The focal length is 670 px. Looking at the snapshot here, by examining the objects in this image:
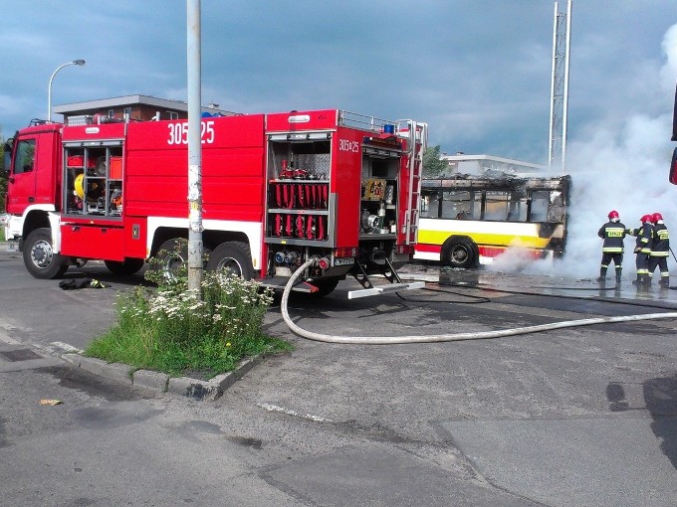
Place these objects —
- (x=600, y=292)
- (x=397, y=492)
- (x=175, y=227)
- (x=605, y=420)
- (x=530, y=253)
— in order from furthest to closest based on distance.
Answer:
(x=530, y=253)
(x=600, y=292)
(x=175, y=227)
(x=605, y=420)
(x=397, y=492)

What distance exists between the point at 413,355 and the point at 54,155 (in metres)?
9.42

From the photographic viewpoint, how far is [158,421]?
218 inches

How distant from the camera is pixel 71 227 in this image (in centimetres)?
1321

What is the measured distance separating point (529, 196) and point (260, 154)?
387 inches

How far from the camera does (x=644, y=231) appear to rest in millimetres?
16730

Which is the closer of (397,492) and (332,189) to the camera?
(397,492)

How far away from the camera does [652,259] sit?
16717 mm

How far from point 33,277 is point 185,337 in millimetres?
8804

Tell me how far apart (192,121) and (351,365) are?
129 inches

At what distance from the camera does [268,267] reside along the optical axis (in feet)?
33.7

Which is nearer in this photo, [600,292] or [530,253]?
[600,292]

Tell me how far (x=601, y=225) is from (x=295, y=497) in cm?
1597

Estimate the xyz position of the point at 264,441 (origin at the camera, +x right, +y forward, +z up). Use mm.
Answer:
(-575, 5149, -1463)

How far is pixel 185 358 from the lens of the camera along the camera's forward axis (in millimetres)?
6734

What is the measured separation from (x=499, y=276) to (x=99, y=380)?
1236cm

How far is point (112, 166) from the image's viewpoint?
12631 mm

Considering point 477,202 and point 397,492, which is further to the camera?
point 477,202

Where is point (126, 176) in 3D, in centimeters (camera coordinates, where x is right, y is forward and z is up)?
(-383, 1198, 140)

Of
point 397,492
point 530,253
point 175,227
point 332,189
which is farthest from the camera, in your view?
point 530,253

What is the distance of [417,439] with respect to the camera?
17.3 feet

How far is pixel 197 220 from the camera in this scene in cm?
759

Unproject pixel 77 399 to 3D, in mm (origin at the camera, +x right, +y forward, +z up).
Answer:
(-2404, 6085, -1342)
